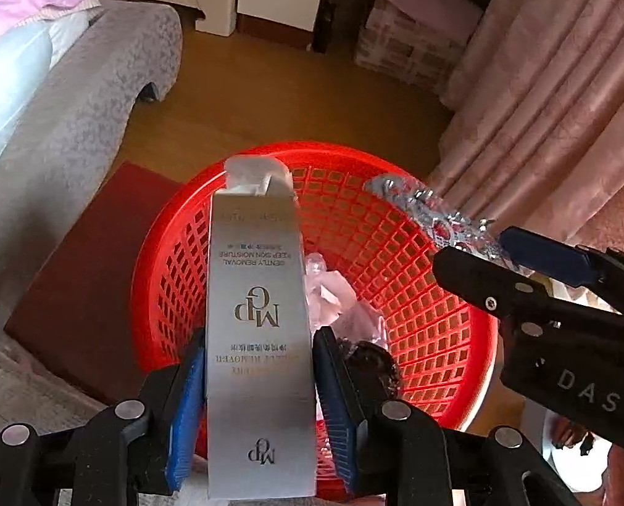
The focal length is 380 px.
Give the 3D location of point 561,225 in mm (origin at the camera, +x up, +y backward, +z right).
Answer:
(42, -526, 412)

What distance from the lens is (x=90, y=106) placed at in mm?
619

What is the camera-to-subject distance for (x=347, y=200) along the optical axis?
0.897ft

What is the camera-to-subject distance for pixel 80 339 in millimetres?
316

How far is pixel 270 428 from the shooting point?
0.100m

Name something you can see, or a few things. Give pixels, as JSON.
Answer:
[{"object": "red basket", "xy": [415, 231]}]

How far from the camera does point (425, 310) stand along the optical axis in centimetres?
27.0

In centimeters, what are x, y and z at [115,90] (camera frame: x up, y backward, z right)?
(35.3, -68.3, -41.2)

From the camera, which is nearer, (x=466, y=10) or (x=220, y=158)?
(x=220, y=158)

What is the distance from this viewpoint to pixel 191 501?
0.330ft

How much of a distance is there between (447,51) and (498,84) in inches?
19.44

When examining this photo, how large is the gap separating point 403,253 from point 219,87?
974 mm

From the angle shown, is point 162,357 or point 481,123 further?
point 481,123

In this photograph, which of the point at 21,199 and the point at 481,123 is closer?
the point at 21,199

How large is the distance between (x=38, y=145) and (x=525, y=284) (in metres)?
0.716

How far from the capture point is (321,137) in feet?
3.348

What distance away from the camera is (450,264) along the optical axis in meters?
0.151

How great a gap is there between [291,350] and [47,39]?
0.777 meters
